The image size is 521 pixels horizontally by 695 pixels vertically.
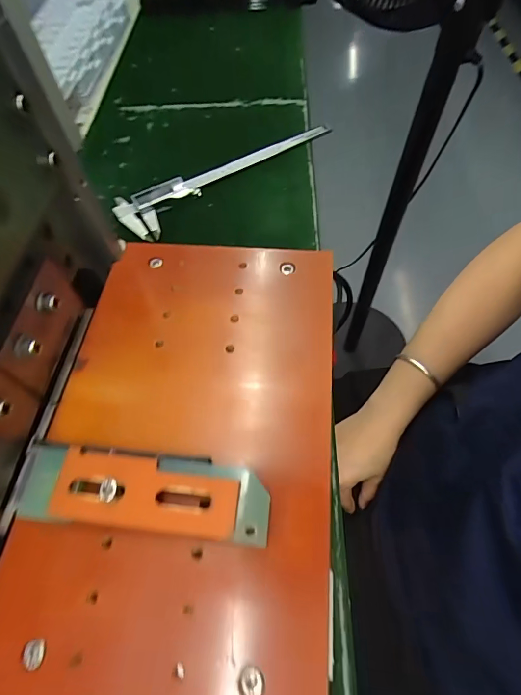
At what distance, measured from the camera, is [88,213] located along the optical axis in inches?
8.76

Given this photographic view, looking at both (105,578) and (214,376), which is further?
(214,376)

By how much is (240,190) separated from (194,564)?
0.390 metres

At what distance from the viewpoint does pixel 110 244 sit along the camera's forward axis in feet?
0.808

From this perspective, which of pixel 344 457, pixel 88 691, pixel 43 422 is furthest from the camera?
pixel 344 457

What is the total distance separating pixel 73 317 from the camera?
21.2cm

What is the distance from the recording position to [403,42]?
0.552 m

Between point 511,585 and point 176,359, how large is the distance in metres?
0.218

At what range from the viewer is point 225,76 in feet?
2.252

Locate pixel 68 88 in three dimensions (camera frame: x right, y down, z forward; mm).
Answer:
(-261, -353, 521)

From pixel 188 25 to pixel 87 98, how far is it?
8.57 inches

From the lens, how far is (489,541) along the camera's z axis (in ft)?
0.708

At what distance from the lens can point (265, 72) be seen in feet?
2.295

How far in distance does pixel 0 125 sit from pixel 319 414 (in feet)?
0.612

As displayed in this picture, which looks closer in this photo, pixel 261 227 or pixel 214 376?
pixel 214 376

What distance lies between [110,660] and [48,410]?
11.2 centimetres

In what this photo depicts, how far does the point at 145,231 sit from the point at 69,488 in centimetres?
30.4

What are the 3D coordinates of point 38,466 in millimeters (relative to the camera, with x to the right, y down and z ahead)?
(-101, 54, 175)

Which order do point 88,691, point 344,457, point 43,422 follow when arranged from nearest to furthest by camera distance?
point 88,691 < point 43,422 < point 344,457

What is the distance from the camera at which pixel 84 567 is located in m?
0.162

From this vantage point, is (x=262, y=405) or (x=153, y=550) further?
(x=262, y=405)

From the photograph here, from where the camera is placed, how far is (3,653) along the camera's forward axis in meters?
0.148

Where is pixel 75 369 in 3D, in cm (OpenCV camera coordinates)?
(-10.1, 1.2, 20.8)
